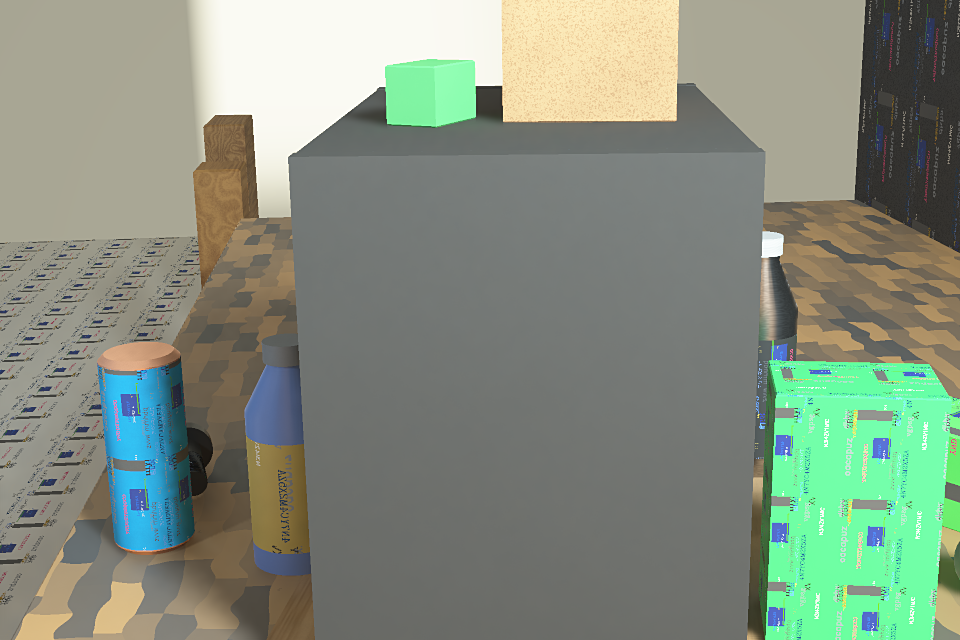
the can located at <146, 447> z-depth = 34.1 inches
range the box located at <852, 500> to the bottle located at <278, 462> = 13.6 inches
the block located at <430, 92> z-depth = 28.8 inches
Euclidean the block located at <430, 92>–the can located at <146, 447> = 12.2 inches
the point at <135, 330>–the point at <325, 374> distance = 138.7 inches
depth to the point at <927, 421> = 28.0 inches
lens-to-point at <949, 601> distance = 31.7 inches
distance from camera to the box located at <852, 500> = 28.7 inches
